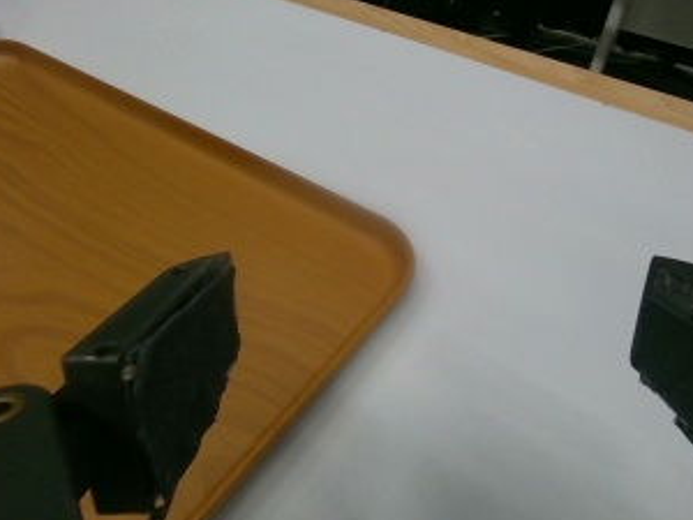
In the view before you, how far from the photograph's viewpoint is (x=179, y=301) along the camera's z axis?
7.8 centimetres

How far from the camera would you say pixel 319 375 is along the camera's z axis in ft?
0.637

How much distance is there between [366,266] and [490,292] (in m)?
0.060

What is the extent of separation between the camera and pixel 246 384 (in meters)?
0.197

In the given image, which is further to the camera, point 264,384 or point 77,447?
point 264,384

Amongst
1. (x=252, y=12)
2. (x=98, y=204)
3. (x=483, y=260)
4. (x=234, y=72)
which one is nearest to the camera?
(x=483, y=260)

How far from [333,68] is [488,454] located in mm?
310

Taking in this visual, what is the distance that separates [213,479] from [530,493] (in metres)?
0.109

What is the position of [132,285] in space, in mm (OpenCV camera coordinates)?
(-95, 11, 233)

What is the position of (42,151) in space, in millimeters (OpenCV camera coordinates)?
(-176, -63, 303)

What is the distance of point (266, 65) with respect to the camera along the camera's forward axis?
38.9cm

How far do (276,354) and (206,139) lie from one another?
0.152 metres

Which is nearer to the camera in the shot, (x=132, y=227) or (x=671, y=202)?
(x=132, y=227)

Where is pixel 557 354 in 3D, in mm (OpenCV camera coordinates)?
(91, 41, 210)

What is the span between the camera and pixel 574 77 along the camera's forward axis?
42.0 cm

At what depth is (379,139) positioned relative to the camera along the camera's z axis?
32.2 cm

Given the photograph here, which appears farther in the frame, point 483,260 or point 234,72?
point 234,72

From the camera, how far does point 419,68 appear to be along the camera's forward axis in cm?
39.3

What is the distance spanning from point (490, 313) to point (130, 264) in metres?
0.169

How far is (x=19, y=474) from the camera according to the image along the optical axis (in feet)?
0.176

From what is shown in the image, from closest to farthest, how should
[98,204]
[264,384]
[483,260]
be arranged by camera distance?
[264,384], [483,260], [98,204]

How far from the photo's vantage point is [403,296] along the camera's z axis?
231mm

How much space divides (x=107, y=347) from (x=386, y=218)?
192 millimetres
